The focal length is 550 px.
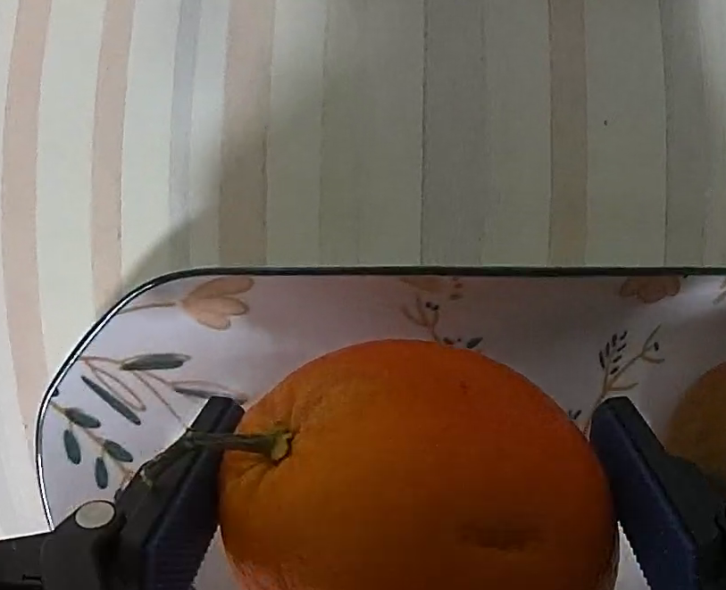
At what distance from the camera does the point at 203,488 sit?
0.299ft

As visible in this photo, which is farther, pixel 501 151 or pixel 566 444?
pixel 501 151

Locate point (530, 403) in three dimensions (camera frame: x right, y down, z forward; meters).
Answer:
(0.029, 0.019, 0.090)

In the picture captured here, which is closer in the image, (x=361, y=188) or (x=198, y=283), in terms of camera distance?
(x=198, y=283)

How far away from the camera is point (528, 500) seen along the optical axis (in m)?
0.079

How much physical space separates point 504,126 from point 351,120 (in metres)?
0.043

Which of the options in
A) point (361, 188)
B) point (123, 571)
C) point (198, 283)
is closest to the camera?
point (123, 571)

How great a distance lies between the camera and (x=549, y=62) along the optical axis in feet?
0.467

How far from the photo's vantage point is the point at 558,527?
0.079 meters

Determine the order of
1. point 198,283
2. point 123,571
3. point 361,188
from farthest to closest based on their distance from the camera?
point 361,188 > point 198,283 > point 123,571

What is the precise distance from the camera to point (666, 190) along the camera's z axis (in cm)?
14.8

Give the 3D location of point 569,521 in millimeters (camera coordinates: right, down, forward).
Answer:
(33, 38, 80)

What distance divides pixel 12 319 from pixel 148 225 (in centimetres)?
6.4

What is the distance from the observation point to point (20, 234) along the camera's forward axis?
0.154 metres

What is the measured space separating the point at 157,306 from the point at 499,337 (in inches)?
3.53

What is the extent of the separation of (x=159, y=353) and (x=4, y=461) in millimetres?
98

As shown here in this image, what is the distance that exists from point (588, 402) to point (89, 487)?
6.04 inches

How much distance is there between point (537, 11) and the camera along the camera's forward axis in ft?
0.458

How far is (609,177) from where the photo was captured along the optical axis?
14.8cm

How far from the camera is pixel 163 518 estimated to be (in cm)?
7.9

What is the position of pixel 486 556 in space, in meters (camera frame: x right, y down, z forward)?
(0.018, 0.040, 0.075)

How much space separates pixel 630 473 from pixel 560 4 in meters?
0.131

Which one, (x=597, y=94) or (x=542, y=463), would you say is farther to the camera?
(x=597, y=94)
